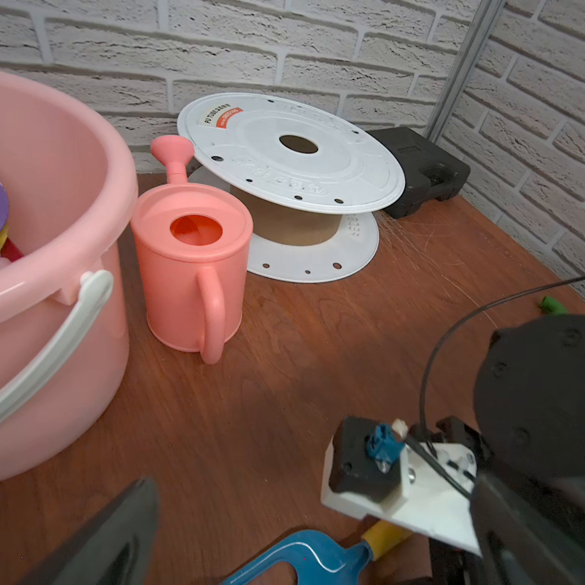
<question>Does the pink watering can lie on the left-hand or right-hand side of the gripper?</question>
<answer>Left.</answer>
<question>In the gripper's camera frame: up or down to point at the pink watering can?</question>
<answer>Up.</answer>
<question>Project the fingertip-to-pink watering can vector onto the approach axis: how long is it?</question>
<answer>20.9 centimeters.</answer>
